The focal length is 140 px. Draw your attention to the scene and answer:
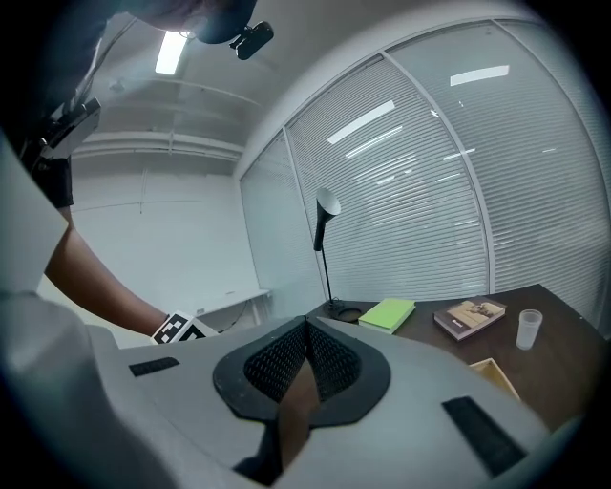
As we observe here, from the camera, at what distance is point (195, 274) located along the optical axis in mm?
1356

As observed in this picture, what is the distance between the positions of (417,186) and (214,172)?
2335mm

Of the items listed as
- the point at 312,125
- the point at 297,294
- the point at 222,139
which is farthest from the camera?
the point at 222,139

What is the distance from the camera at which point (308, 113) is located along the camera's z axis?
3.051ft

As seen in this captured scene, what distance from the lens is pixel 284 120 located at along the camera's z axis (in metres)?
1.096

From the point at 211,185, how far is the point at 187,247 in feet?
2.954

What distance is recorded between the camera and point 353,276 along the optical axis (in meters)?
0.898

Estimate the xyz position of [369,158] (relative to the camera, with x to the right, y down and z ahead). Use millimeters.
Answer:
(356, -508, 722)

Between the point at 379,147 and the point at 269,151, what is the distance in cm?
109.6

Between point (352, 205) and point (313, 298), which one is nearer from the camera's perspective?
point (352, 205)

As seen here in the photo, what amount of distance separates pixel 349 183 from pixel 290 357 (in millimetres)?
919

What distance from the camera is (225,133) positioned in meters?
1.674

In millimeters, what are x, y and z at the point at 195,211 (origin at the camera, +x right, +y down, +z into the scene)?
(-1390, -425, 1489)

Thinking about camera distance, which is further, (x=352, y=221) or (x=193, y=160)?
(x=193, y=160)

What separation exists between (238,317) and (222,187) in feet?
5.630

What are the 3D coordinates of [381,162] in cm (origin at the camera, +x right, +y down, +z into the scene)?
(40.5, -46.1, 68.6)

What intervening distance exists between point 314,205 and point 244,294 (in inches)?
47.30

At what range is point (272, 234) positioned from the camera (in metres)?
1.421

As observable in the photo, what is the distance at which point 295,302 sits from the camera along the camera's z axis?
1.326m

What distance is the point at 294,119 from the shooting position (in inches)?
40.51

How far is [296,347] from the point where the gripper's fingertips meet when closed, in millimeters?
25

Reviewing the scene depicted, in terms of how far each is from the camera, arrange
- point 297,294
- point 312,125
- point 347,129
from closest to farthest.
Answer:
point 347,129 < point 312,125 < point 297,294

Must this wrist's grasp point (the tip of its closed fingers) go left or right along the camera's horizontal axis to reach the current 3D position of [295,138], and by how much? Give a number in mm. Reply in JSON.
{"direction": "left", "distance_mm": 101}

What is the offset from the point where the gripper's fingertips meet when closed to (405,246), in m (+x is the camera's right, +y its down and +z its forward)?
(0.516, -0.049, 0.569)

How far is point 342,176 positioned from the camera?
0.857 m

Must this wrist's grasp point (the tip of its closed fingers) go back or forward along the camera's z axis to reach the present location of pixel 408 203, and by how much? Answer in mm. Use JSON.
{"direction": "forward", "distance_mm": 529}

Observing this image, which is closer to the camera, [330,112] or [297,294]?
[330,112]
